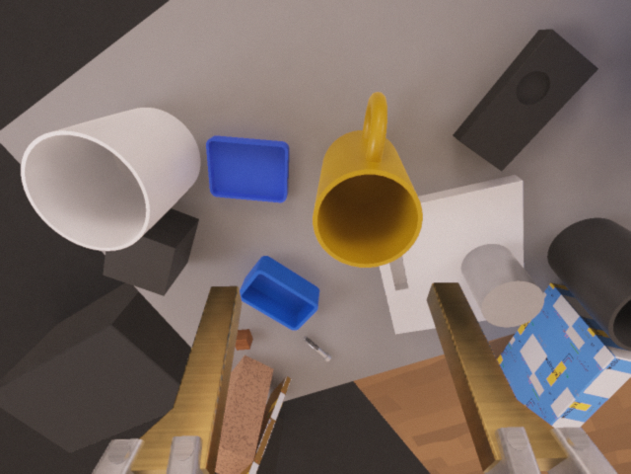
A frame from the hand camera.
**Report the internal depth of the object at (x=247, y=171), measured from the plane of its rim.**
8 mm

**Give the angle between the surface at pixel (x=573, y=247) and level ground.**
88°

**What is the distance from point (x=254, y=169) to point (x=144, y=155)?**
102 mm

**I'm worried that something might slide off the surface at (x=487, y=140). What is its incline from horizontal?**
0°

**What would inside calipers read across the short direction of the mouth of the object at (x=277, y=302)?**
39 mm

